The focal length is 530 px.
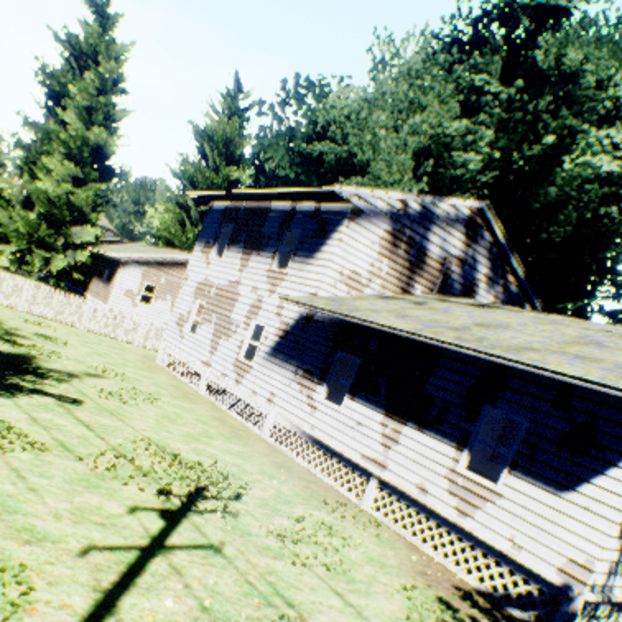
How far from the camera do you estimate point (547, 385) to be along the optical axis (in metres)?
11.1

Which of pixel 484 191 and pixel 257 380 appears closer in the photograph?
pixel 257 380

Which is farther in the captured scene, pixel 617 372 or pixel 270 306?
pixel 270 306

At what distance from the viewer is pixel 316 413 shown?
15.5 metres

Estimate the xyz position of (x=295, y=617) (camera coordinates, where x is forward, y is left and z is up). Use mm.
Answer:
(6573, 197, -4118)

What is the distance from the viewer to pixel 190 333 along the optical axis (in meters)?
23.2

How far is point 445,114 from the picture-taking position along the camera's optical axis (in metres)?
37.0

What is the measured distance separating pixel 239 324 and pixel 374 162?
16.4m

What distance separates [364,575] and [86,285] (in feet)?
125

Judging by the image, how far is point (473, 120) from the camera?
118 feet

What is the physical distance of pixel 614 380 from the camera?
934 centimetres

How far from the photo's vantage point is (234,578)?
274 inches

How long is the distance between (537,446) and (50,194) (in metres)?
38.2

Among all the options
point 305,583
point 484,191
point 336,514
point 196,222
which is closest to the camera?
point 305,583

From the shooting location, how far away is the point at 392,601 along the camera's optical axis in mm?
8366

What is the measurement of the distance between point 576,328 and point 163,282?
29411 mm

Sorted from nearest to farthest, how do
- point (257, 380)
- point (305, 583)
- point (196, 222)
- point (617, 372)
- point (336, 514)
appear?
1. point (305, 583)
2. point (617, 372)
3. point (336, 514)
4. point (257, 380)
5. point (196, 222)

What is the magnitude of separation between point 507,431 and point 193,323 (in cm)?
1395

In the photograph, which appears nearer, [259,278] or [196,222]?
[259,278]

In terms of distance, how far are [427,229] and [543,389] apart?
9.67 meters

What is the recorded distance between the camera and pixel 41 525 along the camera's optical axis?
20.5 ft

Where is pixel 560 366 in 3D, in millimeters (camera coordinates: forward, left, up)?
(10106, -4390, -1069)

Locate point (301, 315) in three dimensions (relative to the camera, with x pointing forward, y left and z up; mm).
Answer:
(17605, 376, -211)
